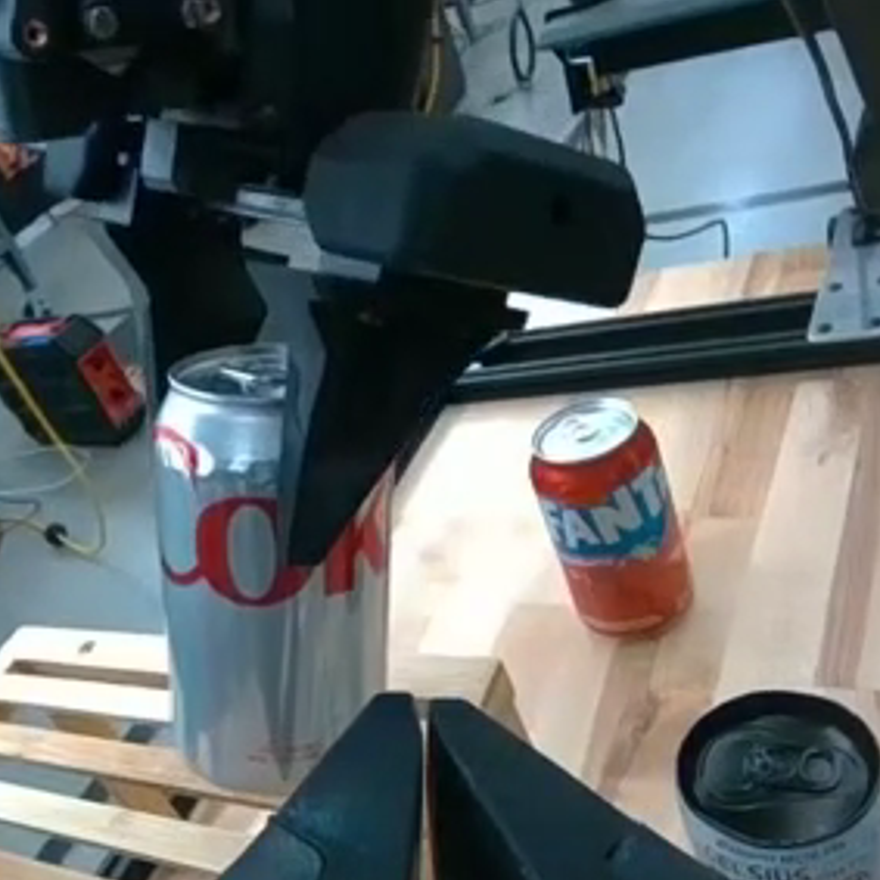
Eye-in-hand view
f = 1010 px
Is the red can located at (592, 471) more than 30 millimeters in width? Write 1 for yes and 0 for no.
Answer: 1
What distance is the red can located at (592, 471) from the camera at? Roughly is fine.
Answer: ~491 millimeters.
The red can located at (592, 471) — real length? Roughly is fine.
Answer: ~127 millimeters.
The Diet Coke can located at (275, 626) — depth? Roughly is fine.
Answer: ~260 millimeters.
